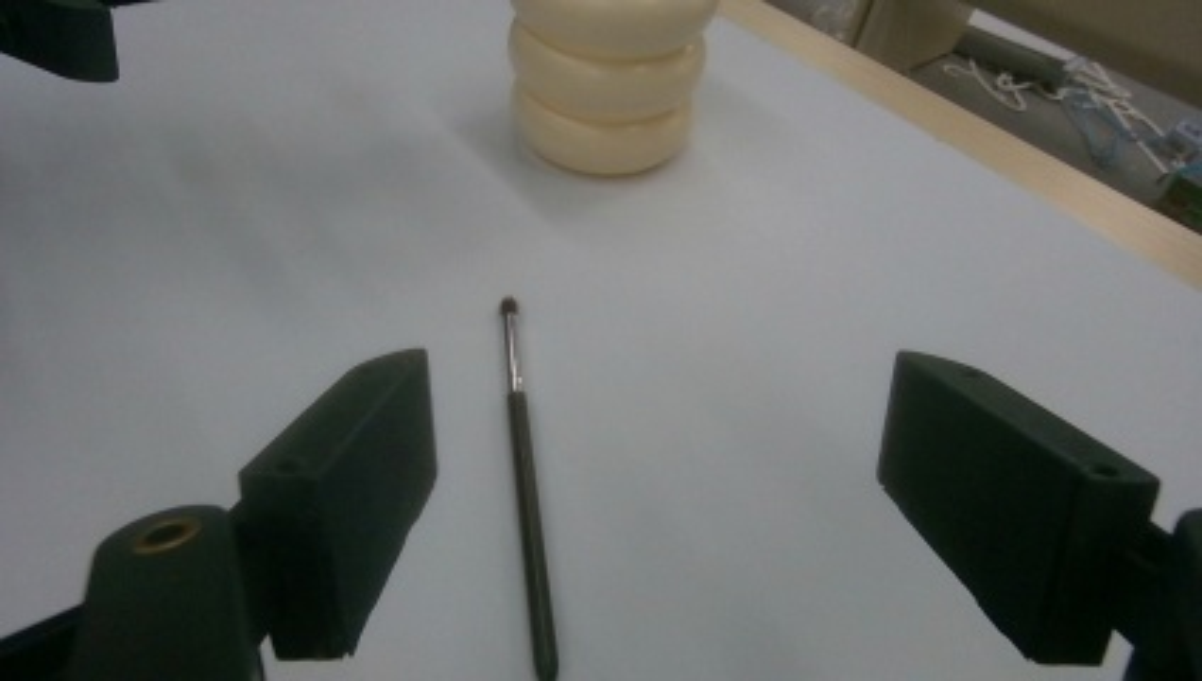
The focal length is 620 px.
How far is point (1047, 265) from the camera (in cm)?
31.9
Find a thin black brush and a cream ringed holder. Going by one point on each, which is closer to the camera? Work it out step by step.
Thin black brush: at (520, 469), depth ≈ 21.9 cm
Cream ringed holder: at (608, 89), depth ≈ 28.8 cm
Comparison: 21.9 < 28.8
Closer: thin black brush
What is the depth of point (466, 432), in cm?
23.0
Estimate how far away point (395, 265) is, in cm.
28.0
